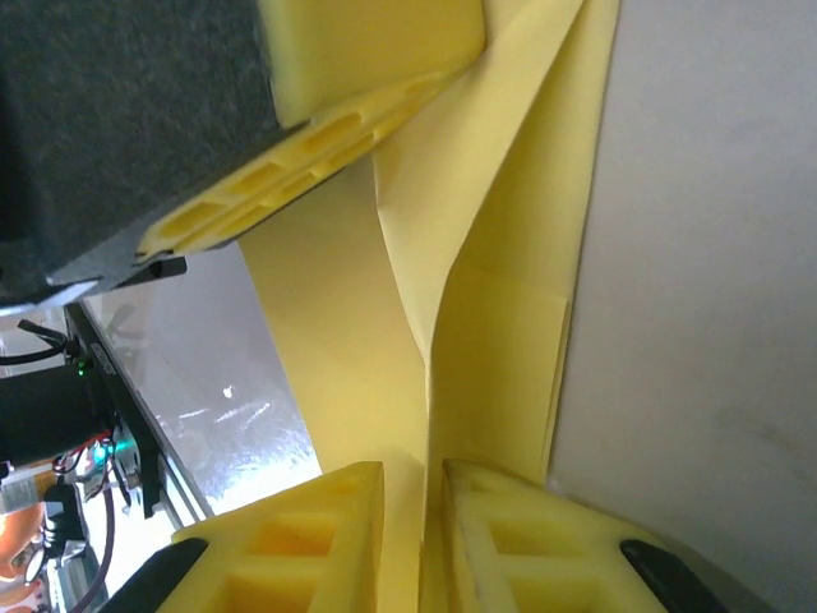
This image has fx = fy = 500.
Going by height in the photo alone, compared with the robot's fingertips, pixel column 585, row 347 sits higher.
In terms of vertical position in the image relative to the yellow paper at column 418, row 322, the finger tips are further down.
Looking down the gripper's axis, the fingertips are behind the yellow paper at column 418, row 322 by 1.8 centimetres.
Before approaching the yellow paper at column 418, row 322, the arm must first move 0.1 centimetres right and 2.5 centimetres up.
